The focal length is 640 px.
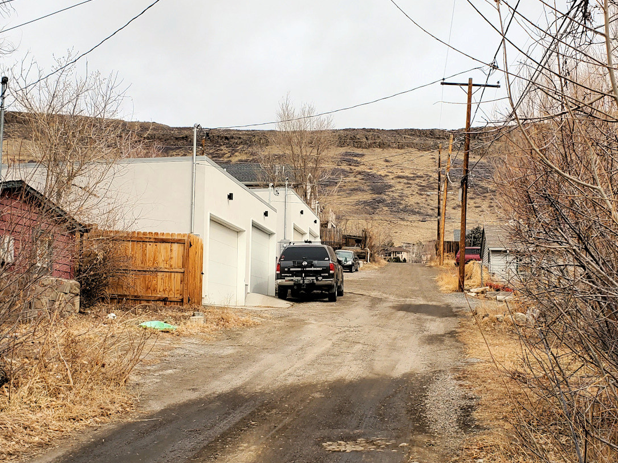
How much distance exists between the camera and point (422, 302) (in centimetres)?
2338

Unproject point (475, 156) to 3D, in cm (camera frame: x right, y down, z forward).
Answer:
(889, -403, 3439)

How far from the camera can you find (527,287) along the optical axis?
5.74m

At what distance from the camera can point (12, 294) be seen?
23.9 feet

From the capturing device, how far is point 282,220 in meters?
32.4

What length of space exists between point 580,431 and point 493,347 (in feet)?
25.8

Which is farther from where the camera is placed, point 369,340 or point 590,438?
point 369,340

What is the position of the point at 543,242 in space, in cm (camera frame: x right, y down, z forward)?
(183, 8, 502)

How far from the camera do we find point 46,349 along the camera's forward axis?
25.4 ft

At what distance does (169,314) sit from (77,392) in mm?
7785

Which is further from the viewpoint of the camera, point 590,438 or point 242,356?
point 242,356

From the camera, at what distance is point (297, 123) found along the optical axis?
47722 mm

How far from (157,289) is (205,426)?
380 inches

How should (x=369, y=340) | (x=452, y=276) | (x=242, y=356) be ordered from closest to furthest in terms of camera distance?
(x=242, y=356) < (x=369, y=340) < (x=452, y=276)

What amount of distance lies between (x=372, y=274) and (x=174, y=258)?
25417 millimetres

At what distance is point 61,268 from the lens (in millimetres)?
14723

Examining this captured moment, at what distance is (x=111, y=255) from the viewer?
50.4ft

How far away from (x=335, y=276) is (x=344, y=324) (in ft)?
21.7

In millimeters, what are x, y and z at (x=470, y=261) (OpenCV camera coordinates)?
(9366, 1721, 37455)

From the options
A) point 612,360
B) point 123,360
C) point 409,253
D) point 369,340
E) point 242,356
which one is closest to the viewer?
point 612,360

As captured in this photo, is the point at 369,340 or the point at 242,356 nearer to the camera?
the point at 242,356

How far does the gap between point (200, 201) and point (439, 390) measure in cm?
1034

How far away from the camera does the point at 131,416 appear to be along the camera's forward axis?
7247 mm
